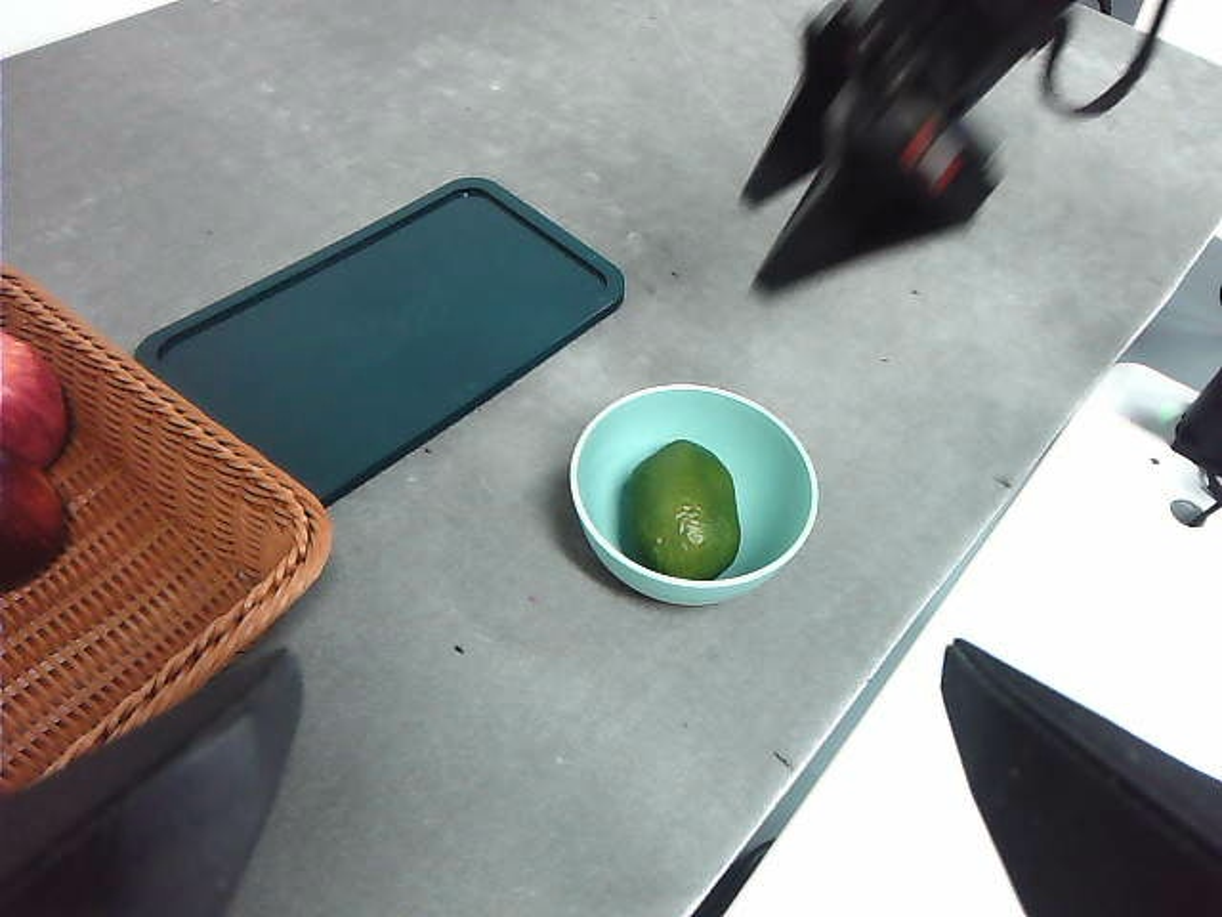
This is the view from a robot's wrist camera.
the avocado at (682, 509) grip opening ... 5.6 centimetres
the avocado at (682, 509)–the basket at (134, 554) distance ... 26.5 centimetres
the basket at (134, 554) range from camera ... 42.1 centimetres
